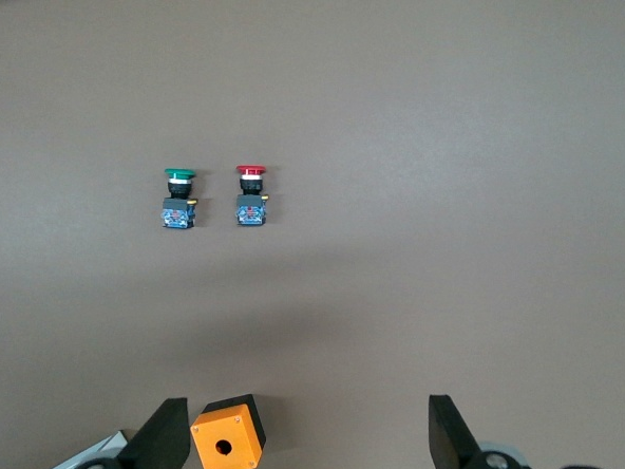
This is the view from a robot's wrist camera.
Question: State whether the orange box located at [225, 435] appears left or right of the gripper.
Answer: left

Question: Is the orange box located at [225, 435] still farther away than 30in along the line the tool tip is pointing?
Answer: no

